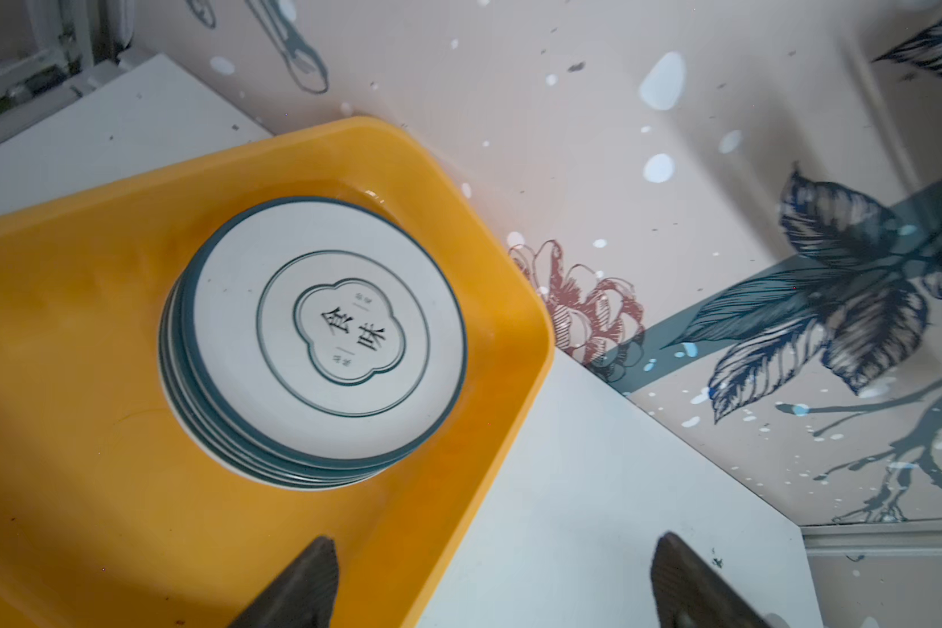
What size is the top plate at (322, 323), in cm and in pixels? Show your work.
True size ~ 17.4 cm
Opposite edges: (225, 418), (422, 249)
Apparent size = sqrt((422 - 225)**2 + (418 - 249)**2) = 260 px
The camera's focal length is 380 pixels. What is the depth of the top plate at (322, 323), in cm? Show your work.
Depth = focal length * true size / apparent size = 380 * 17.4 / 260 = 25.4 cm
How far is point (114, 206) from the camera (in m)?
0.186
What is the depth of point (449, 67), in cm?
28.6
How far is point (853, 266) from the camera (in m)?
0.349
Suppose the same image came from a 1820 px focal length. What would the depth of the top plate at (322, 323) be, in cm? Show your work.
Depth = focal length * true size / apparent size = 1820 * 17.4 / 260 = 121.8 cm
